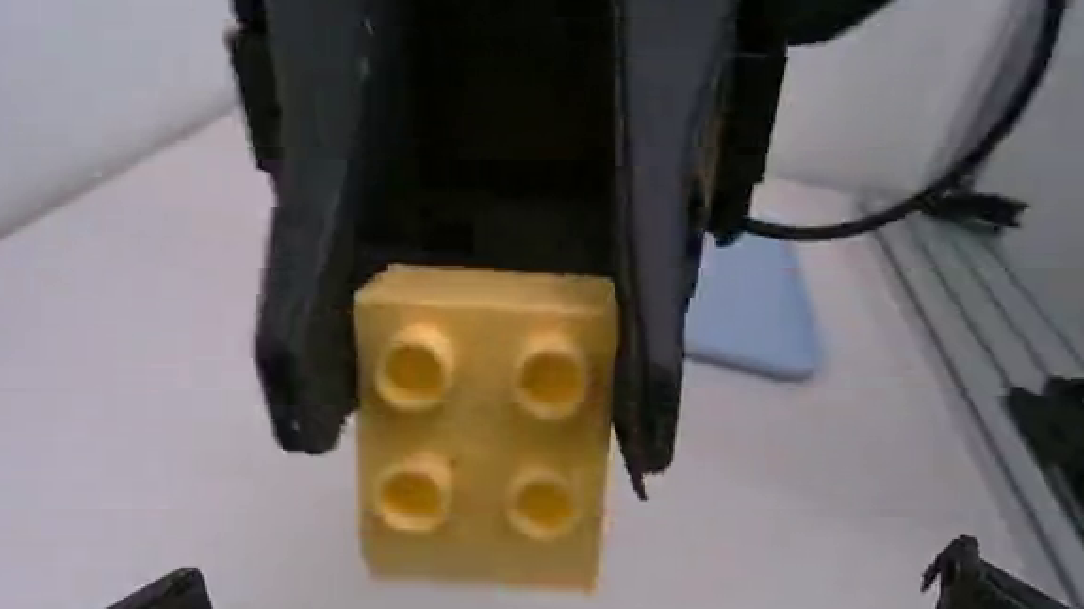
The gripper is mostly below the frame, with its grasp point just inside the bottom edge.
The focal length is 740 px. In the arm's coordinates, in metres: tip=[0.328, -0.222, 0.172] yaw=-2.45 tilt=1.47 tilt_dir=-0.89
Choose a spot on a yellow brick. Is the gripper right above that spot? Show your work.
Yellow brick: at (487, 427)
Where the gripper would land: (574, 602)
Offset right in the image ≈ -0.013 m
Offset up in the image ≈ 0.006 m
Image right, in the arm's axes = (cos(yaw), sin(yaw)) = (cos(-2.45), sin(-2.45)) = (-0.770, -0.638)
Image up, in the arm's axes = (-sin(yaw), cos(yaw)) = (0.638, -0.770)
Move = offset right × image right + offset up × image up = -0.013 × (-0.770, -0.638) + 0.006 × (0.638, -0.770) = (0.014, 0.004) m
Goal = tip + move = (0.328, -0.222) + (0.014, 0.004) = (0.342, -0.218) m
Distance to move = √(0.014² + 0.004²) = 0.015 m
Lined up (within 0.02 m)? 0.015 < 0.02, so yes
